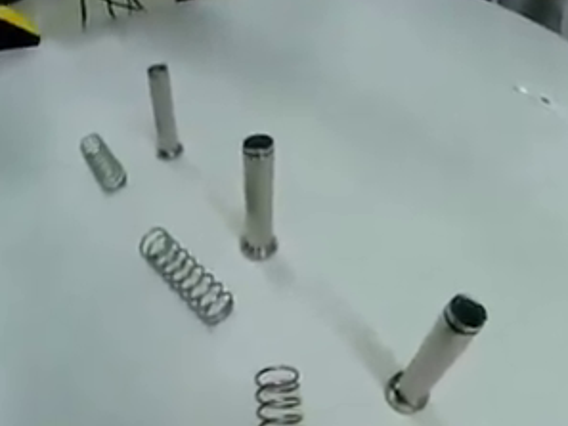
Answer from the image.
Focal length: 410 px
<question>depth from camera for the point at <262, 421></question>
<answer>12.5 cm</answer>
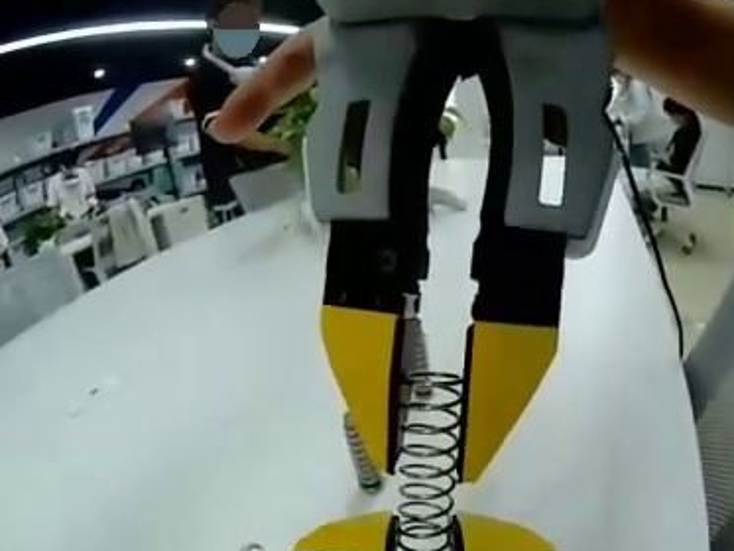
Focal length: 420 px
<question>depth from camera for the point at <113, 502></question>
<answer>24.5 cm</answer>
